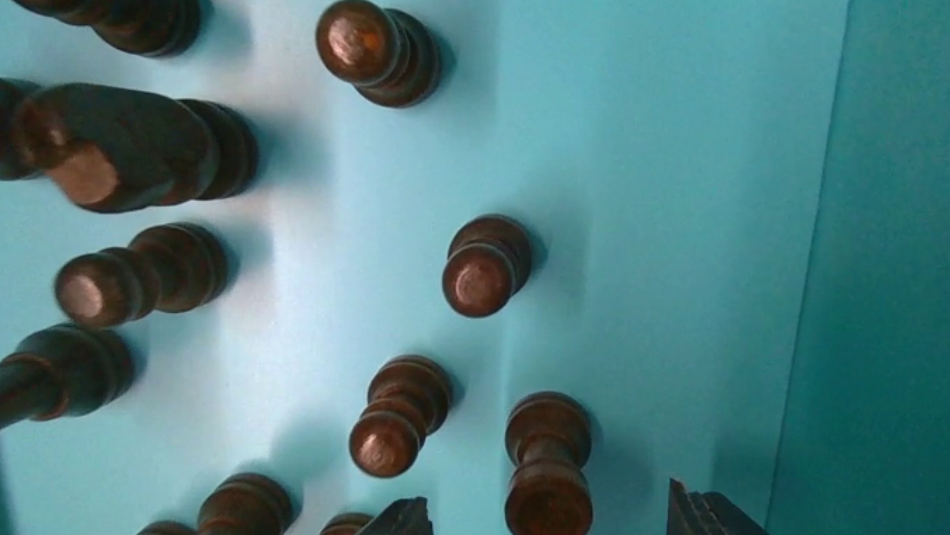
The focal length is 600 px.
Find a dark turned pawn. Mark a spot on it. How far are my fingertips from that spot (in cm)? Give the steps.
Where the fingertips would meet: pixel (563, 530), depth ≈ 9.5 cm
Dark turned pawn: pixel (66, 372), depth ≈ 10.4 cm
Forward = object depth - fingertip depth = 10.4 - 9.5 = 0.9 cm
Right of the fingertips ≈ -8.7 cm
Down from the fingertips ≈ -2.4 cm
Total distance = √(forward² + right² + down²) = √(0.9² + (-8.7)² + (-2.4)²) = 9.1 cm
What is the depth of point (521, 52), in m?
0.104
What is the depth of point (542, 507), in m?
0.092
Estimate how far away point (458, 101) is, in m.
0.105
